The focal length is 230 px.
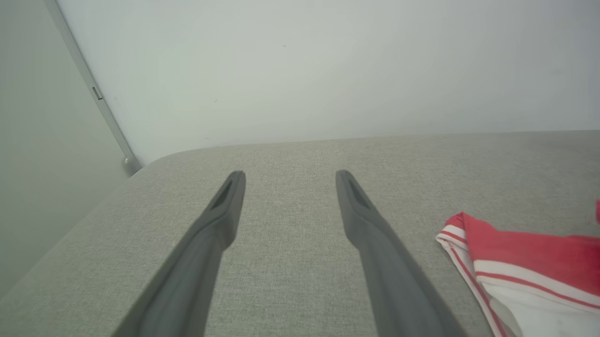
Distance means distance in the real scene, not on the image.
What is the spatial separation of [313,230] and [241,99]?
0.484m

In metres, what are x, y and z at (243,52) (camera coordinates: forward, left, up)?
(0.560, 0.140, 0.270)

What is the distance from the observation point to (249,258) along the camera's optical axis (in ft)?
0.743

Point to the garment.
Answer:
[524, 252]

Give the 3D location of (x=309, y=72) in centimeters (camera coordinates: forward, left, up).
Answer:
(57.1, -2.3, 22.3)

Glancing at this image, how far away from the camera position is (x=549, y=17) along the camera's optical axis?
460mm

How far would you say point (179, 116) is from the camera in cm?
67.4

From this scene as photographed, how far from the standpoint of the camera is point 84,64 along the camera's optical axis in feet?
1.962

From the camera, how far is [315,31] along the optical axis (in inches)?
20.56

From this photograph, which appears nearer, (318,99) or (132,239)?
(132,239)

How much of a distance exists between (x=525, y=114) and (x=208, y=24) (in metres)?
0.827

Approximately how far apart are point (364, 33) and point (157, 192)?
528mm

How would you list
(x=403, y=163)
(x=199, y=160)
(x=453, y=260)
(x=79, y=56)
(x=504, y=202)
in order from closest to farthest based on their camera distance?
(x=453, y=260) → (x=504, y=202) → (x=403, y=163) → (x=199, y=160) → (x=79, y=56)

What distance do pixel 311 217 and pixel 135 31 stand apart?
649 millimetres

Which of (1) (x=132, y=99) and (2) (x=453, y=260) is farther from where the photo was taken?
(1) (x=132, y=99)

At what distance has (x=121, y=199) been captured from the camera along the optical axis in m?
0.352

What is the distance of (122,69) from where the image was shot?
0.609 metres

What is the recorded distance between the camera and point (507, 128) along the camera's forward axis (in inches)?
23.25
